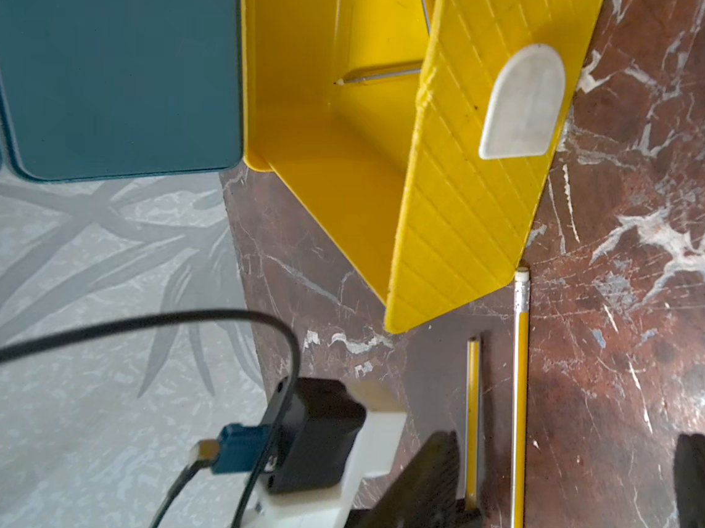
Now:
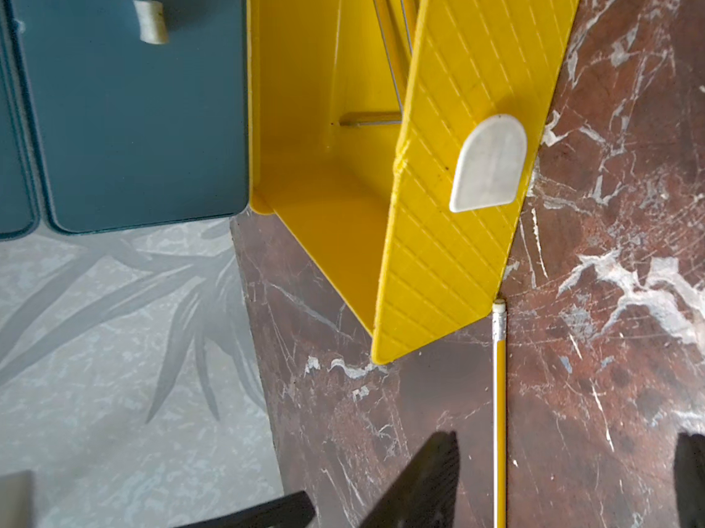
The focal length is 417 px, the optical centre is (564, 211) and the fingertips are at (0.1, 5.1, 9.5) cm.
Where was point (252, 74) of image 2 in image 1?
[246, 7]
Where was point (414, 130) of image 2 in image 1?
[441, 55]
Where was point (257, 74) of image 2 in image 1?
[252, 8]
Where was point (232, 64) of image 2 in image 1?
out of view
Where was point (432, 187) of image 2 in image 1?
[458, 129]
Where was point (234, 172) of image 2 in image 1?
[225, 120]
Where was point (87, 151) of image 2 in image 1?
[54, 85]
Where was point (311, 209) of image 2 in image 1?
[313, 167]
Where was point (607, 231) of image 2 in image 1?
[655, 187]
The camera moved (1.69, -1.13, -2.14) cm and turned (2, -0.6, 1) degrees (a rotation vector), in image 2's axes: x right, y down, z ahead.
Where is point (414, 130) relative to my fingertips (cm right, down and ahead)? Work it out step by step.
Same point in image 1: (441, 55)
Lens distortion: small
Without the rotation = (441, 55) rotated by (-2, 0.6, -1) degrees = (445, 74)
Disparity in y = 74 - 130 = -56 px
Pixels from centre = 74 - 211 = -137 px
Depth = (focal length * move down - pixels from centre * move ahead) / disparity = (417 * (-1.13) - (-137) * (-2.14)) / (-56) = (-471.21 - 293.18) / (-56) = -764.39 / (-56) = 13.6 cm
Right of the camera ~ -4.9 cm
Down from the camera ~ -2.4 cm
From the fingertips = (right, down, depth) - fingertips = (-4.9, -2.4, 13.6) - (0.1, 5.1, 9.5) = (-5.0, -7.5, 4.1) cm
Between the fingers? no
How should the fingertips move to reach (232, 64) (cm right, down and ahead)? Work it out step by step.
Same point in image 1: out of view, so can't triangulate
Depth by eye ~ 20.7 cm
Right of the camera ~ -16.5 cm
Down from the camera ~ -6.8 cm
From the fingertips = (right, down, depth) - fingertips = (-16.5, -6.8, 20.7) - (0.1, 5.1, 9.5) = (-16.6, -11.9, 11.2) cm
Between the fingers? no
